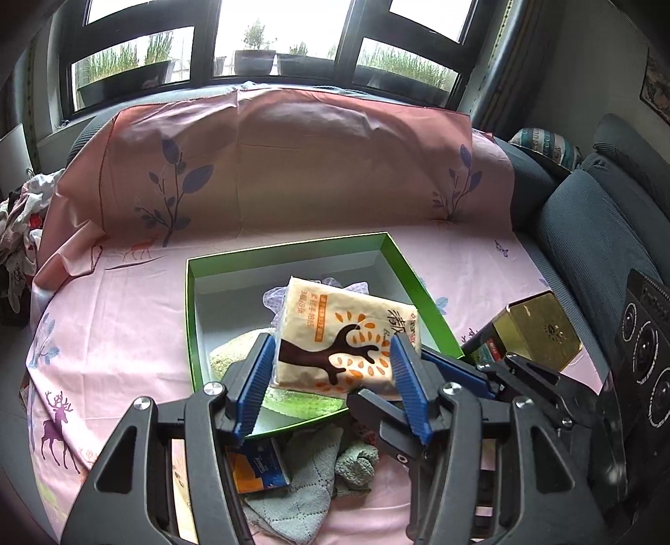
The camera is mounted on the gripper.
The gold-lidded tin at (540,331) and the spot at pixel (195,354): distance in centimetres? No need to be exact. Leave out the unit.

35

Point to a blue-orange packet, then give the depth in centimetres.

(256,465), 18 cm

Locate a cream tissue pack and estimate the distance from the camera (centimetres).

(344,336), 12 cm

farther from camera: the spot at pixel (490,219) than the grey cloth at (302,482)?

Yes.

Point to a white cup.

White cup not visible.

